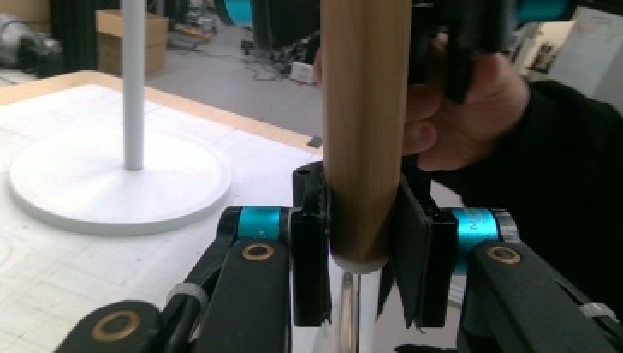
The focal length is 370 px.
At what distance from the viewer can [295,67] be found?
11.021 feet

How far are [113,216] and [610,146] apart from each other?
1.227 feet

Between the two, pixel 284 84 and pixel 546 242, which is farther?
pixel 284 84

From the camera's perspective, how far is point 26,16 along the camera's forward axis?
2698 millimetres

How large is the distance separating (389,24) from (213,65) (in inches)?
133.27

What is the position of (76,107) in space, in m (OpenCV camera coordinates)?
(-0.328, -0.097, 0.524)

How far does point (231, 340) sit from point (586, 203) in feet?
0.829

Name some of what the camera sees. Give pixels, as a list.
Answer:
- shiny metal shaft (348, 331)

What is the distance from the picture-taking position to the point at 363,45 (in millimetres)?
75

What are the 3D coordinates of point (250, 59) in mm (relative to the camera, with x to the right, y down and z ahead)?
(-609, -1181, 3755)

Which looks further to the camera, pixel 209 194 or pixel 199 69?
pixel 199 69

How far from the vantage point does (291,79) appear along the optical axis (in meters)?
3.429

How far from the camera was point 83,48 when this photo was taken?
1293mm

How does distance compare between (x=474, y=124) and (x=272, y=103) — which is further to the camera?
(x=272, y=103)

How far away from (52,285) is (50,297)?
1.1 centimetres

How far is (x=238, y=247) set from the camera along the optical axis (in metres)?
0.074

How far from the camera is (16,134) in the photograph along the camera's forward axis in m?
0.430

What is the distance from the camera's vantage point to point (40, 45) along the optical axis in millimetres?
2146
